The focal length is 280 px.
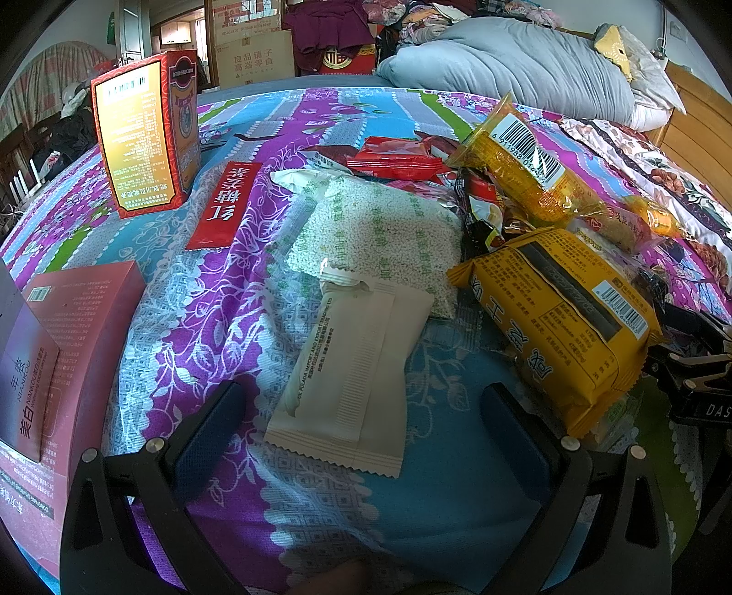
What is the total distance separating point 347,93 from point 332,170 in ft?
1.468

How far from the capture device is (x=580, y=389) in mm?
73

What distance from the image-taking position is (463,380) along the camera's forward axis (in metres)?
0.108

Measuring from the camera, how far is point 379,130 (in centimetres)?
29.9

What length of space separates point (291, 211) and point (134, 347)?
0.394 ft

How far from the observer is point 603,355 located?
74mm

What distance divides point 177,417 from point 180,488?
0.043m

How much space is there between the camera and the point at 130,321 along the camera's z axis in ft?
0.369

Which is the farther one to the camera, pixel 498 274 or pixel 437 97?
pixel 437 97

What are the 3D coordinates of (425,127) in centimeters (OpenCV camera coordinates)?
(8.8, -25.9, 34.5)

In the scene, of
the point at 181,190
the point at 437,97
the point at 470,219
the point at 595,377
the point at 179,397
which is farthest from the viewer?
the point at 437,97

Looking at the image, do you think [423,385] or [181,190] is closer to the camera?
[423,385]

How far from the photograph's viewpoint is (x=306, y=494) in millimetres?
76

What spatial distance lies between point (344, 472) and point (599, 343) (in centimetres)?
10.4

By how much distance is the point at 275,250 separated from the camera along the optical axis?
14.2 centimetres

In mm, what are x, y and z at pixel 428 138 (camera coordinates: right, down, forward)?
(68, -175, 254)

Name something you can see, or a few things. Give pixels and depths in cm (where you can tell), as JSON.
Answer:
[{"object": "white bead-filled bag", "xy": [384, 229], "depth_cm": 13.7}, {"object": "upright red-and-yellow box", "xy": [147, 133]}, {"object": "orange packet", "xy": [563, 316], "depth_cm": 8.9}, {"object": "flat red sachet", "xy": [229, 202], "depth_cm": 17.2}, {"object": "cream packet", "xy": [352, 371], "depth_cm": 10.1}, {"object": "pink box", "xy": [51, 348]}]

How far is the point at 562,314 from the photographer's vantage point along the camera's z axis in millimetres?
90
